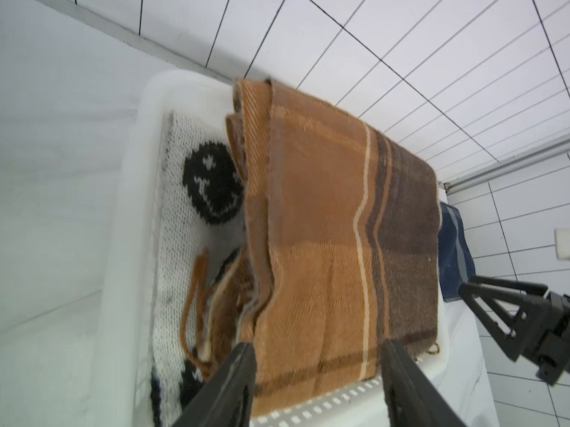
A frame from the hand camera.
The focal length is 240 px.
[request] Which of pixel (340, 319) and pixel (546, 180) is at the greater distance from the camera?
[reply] pixel (546, 180)
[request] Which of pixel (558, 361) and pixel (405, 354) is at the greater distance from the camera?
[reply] pixel (558, 361)
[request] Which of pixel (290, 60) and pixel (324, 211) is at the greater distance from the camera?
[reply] pixel (290, 60)
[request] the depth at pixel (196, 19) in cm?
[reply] 27.9 centimeters
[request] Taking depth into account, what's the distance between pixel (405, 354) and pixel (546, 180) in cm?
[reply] 73.6 centimeters
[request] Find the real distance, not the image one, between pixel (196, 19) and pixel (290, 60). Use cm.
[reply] 12.0 centimeters
